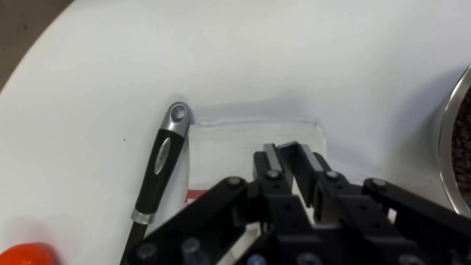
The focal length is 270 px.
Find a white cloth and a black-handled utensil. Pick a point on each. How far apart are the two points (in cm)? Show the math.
White cloth: pixel (226, 140), depth: about 27.3 cm
Black-handled utensil: pixel (172, 133), depth: about 27.2 cm
Difference across the image: about 5.5 cm
Depth difference = 27.3 - 27.2 = 0.1 cm
Distance = sqrt(difference across the image^2 + depth difference^2) = sqrt(5.5^2 + 0.1^2) = 5.5 cm
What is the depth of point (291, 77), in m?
0.288
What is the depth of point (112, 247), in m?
0.308
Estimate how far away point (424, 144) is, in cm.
29.1
